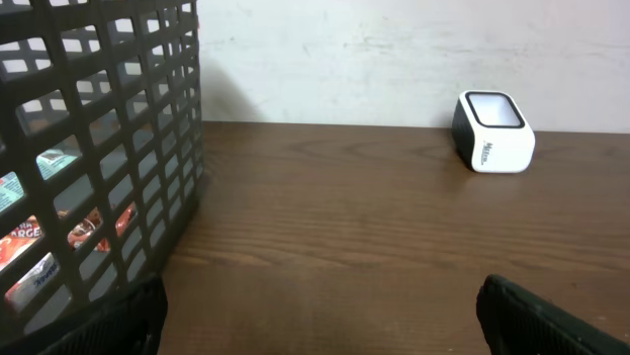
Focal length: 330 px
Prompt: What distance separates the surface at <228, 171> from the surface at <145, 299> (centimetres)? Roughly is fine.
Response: about 38 centimeters

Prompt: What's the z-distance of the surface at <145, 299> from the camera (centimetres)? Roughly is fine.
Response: about 9 centimeters

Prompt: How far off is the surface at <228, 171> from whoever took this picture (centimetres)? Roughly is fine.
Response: about 46 centimeters

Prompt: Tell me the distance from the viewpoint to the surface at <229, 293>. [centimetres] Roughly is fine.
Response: about 29 centimeters

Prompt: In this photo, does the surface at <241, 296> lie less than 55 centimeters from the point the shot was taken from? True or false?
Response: true

